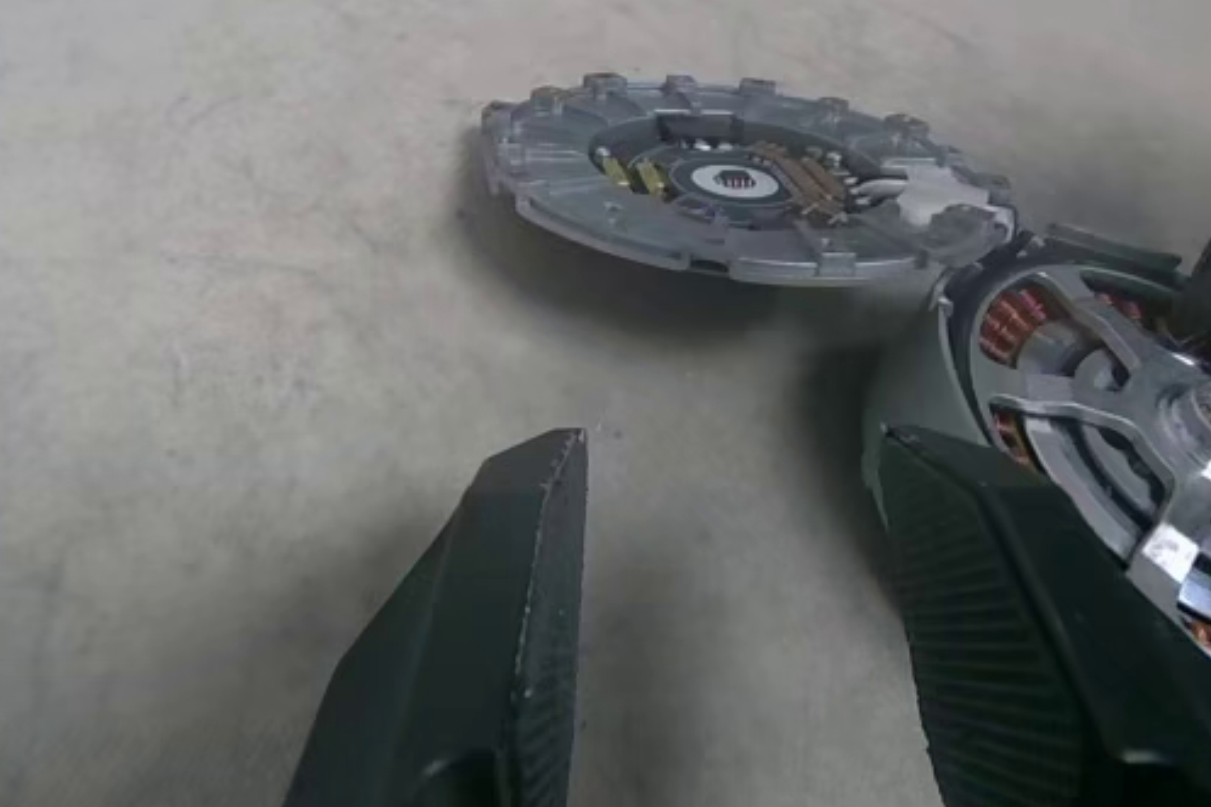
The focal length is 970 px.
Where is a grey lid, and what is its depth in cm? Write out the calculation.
Location: (750, 181)
Edge pixels: (487, 166), (1006, 195)
Apparent size = √((1006 − 487)² + (195 − 166)²) = 520 px
Real size ≈ 8.7 cm
Depth = focal length × real size ÷ apparent size = 970 × 8.7 ÷ 520 = 16.2 cm
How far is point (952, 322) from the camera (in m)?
0.139
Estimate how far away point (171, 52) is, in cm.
17.7
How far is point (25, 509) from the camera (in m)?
0.111
